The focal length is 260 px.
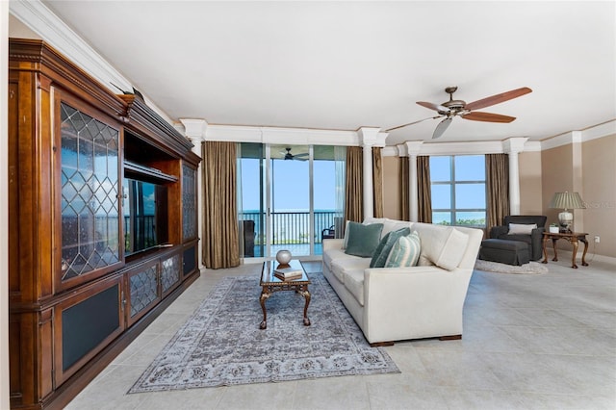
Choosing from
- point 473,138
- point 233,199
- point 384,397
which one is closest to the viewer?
point 384,397

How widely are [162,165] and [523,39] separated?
4021mm

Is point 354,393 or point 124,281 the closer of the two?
point 354,393

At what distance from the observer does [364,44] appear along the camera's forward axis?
2336mm

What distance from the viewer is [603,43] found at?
2.35 metres

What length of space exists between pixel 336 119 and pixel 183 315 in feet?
11.5

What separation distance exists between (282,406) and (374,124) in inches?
168

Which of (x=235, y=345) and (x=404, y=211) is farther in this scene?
(x=404, y=211)

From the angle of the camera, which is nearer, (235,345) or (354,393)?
(354,393)

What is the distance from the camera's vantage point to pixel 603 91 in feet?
11.1

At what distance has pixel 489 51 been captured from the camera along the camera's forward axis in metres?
2.44

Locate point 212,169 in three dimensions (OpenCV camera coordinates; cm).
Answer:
(-167, -61, 462)

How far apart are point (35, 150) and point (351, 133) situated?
444 cm

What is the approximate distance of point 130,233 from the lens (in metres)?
2.42

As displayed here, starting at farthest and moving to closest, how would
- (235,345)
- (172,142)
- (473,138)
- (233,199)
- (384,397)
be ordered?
1. (473,138)
2. (233,199)
3. (172,142)
4. (235,345)
5. (384,397)

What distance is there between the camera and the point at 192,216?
3.90m

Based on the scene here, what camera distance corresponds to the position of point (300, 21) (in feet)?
6.70

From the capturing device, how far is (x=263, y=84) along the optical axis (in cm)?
309

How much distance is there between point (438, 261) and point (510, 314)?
117cm

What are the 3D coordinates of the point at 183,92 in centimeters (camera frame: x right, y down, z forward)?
(-157, -141, 333)

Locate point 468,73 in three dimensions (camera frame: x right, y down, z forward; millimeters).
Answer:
(1725, -1414, 2846)

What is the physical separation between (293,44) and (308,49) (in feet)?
0.51

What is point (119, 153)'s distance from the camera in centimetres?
206
